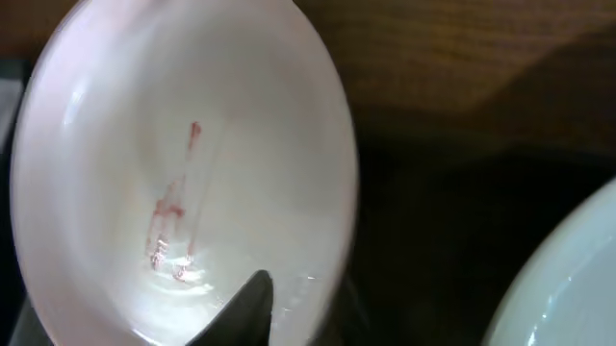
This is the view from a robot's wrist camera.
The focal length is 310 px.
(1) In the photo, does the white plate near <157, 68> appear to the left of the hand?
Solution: yes
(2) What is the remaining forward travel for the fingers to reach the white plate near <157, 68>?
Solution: 3.4 inches
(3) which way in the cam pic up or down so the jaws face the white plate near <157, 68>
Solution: up
